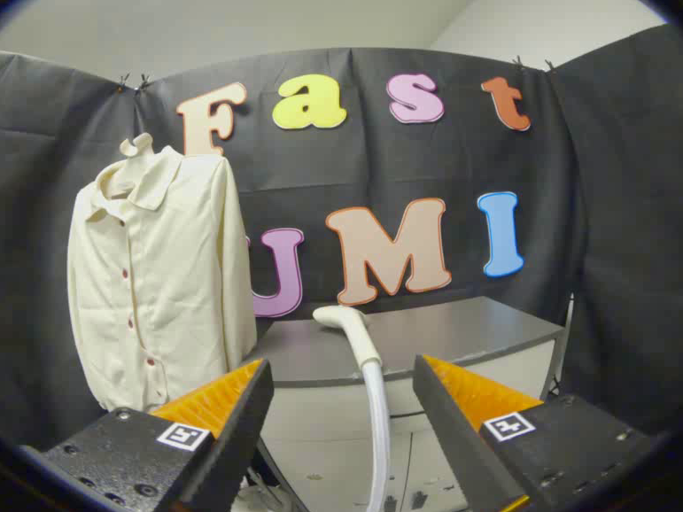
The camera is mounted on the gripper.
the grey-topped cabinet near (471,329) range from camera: 0.467 metres
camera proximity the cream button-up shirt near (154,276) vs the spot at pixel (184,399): the spot at pixel (184,399)
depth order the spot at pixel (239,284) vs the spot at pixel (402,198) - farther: the spot at pixel (402,198)
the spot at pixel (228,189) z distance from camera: 0.444 metres
